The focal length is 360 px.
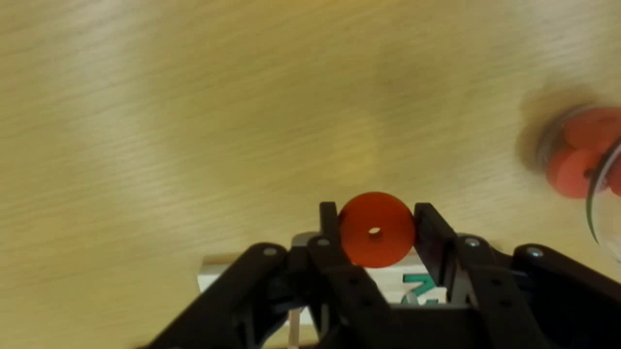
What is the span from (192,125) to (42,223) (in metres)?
0.130

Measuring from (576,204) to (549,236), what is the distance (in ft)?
0.091

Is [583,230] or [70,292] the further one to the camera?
[70,292]

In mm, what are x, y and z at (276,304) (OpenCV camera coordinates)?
(-12, 42, 117)

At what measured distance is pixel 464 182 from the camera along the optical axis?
0.729 feet

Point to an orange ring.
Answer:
(376, 252)

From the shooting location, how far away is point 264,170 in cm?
21.7

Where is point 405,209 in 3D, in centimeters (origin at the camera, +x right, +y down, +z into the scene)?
(4.1, 1.4, 15.7)

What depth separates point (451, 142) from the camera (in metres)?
0.208

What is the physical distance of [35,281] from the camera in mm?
261

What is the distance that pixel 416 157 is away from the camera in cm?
21.3

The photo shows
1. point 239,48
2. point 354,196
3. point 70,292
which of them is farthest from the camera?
point 70,292

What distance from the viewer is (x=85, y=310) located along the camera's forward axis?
27.5 centimetres

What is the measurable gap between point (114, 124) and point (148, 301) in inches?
5.66

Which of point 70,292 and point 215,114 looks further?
point 70,292

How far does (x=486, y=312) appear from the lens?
8.5 centimetres

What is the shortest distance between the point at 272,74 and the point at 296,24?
2.8cm

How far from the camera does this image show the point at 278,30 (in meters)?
0.178
